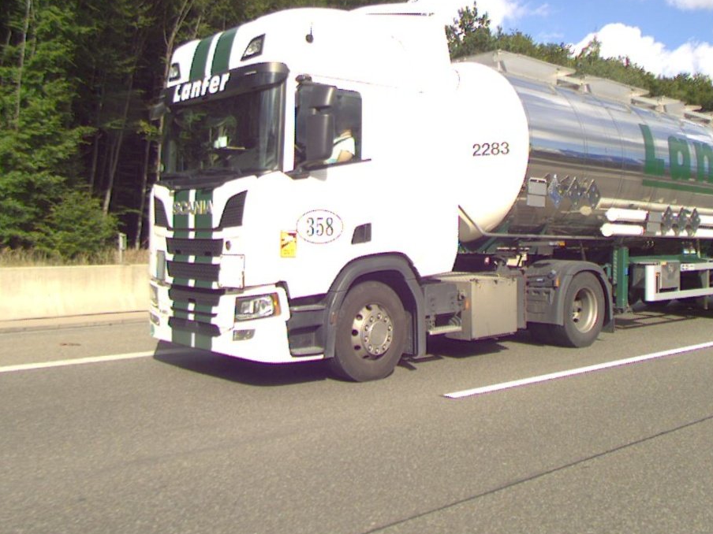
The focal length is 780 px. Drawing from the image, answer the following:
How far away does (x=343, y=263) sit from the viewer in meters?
8.03

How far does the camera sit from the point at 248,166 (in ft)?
25.2

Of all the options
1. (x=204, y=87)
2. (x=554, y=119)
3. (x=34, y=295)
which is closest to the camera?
(x=204, y=87)

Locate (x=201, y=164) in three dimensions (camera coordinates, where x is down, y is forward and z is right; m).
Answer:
(-1.15, 8.98, -1.80)

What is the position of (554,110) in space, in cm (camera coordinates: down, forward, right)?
(-192, 992, 252)

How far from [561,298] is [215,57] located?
17.1 feet

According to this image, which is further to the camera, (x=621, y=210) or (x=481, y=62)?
(x=621, y=210)

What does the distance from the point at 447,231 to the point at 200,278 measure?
9.07ft

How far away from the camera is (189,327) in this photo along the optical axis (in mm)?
8769

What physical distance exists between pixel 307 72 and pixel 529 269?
4.91 metres

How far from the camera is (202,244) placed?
8525 mm

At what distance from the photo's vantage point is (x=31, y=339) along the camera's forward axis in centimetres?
1024

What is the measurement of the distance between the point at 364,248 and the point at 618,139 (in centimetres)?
501

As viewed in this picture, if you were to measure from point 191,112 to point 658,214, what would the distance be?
23.2 feet

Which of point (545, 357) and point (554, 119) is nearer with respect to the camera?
point (545, 357)

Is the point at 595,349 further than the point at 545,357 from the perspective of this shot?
Yes

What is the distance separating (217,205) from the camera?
26.8 ft

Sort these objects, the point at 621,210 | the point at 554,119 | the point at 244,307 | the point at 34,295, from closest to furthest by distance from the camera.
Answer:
the point at 244,307 → the point at 554,119 → the point at 621,210 → the point at 34,295

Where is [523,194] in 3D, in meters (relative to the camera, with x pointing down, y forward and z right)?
(-0.87, 9.81, 2.09)

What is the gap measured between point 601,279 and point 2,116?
3185 cm

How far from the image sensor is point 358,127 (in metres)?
7.38

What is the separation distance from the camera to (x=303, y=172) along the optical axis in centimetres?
730

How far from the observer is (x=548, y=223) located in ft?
35.1
